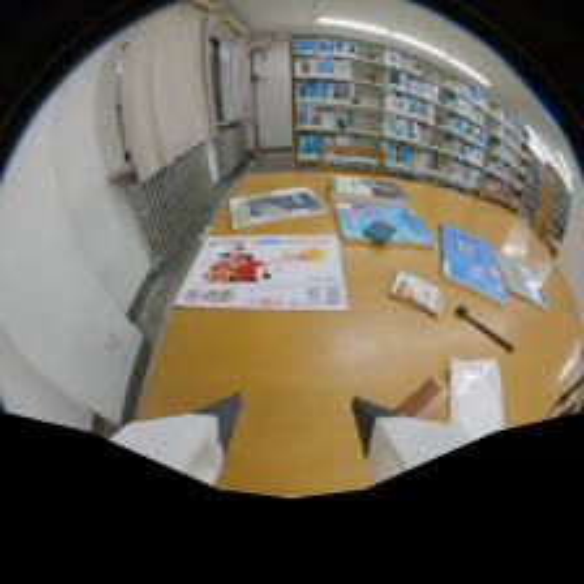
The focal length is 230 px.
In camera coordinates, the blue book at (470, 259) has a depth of 45.7 centimetres.
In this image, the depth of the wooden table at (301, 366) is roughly 31.6 centimetres.
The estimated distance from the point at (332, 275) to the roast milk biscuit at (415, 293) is 16.8 centimetres.
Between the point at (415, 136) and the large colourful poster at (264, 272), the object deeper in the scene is the point at (415, 136).
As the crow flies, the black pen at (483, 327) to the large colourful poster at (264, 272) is 46.5 centimetres.
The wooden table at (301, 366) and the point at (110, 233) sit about 143.2 centimetres from each other.
